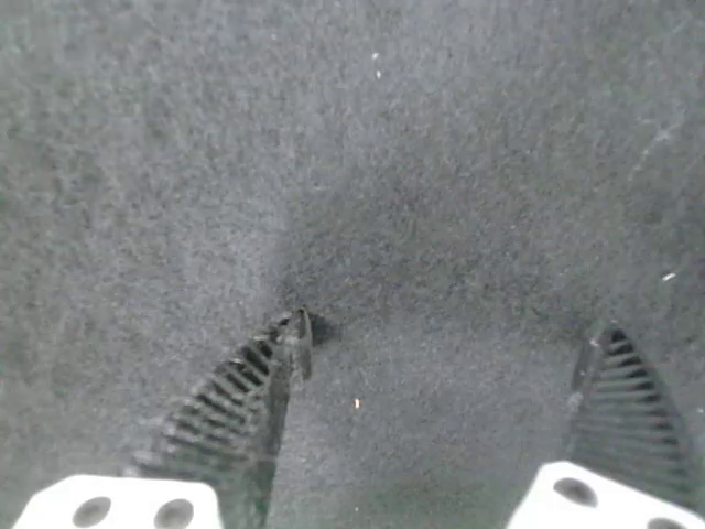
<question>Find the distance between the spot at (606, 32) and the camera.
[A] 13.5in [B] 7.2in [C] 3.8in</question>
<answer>C</answer>
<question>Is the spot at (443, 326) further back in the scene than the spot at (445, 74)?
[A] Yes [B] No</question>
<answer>A</answer>
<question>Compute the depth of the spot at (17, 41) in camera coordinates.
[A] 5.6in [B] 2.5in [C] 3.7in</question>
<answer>C</answer>
